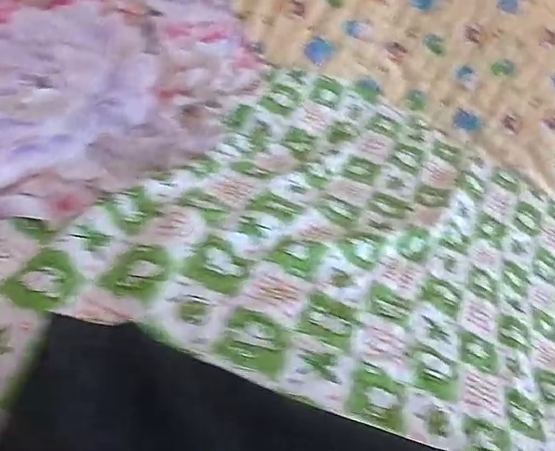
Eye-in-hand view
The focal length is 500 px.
[request] How far off is the yellow dotted blanket @ (491, 15) from the point at (388, 406)? If it isn't there, say NOT_FOUND.
[reply] 48.6 centimeters
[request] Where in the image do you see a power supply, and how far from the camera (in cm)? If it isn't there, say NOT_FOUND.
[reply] NOT_FOUND
[request] I need the actual distance from the point at (421, 313) to the point at (441, 321), not the on-screen one.
[reply] 2.1 centimeters
